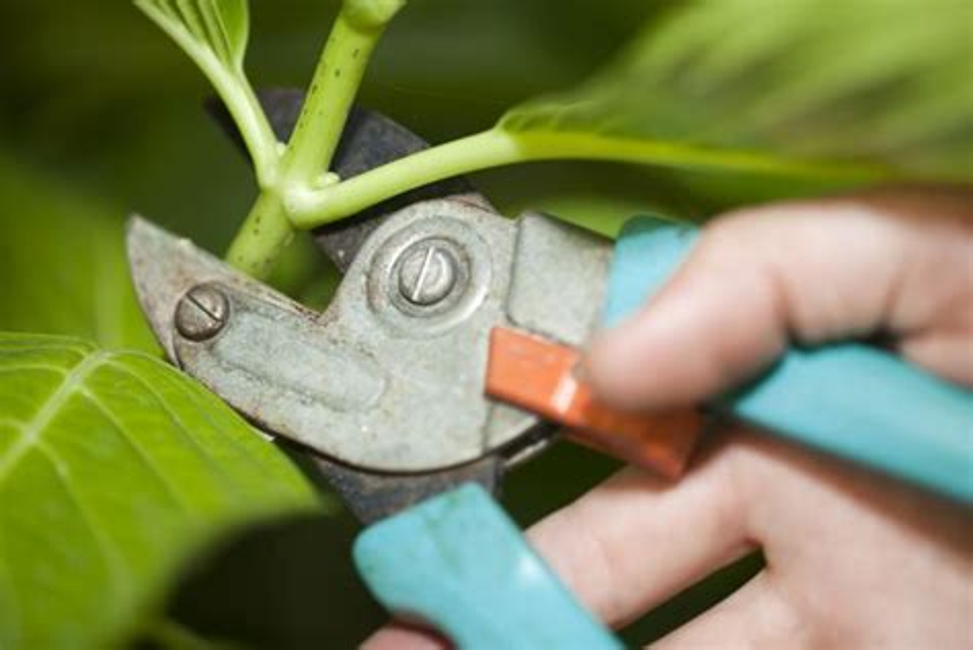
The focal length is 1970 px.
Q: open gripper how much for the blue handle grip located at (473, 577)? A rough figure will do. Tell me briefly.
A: To fit around the blue handle grip located at (473, 577), the fingers should spread 2 cm.
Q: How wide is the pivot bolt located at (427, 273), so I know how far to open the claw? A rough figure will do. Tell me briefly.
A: Width-wise, the pivot bolt located at (427, 273) comes in at 1 cm.
